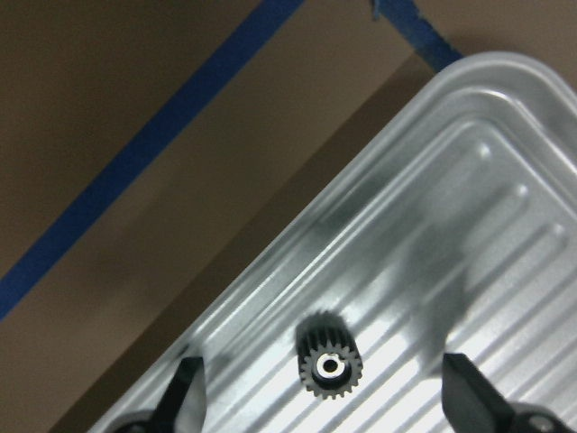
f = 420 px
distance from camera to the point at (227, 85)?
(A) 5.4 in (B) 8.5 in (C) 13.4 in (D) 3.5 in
A
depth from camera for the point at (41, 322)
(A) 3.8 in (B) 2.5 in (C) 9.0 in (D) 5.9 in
D
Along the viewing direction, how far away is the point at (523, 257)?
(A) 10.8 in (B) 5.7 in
B
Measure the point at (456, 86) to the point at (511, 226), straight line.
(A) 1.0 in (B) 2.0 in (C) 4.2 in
B
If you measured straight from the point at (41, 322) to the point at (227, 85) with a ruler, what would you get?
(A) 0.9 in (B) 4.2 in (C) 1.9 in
B
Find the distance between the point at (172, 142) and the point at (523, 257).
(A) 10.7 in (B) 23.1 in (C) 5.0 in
C
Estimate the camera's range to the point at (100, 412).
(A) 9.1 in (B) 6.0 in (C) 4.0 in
B
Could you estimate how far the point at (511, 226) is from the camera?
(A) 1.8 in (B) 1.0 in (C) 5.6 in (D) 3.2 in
C
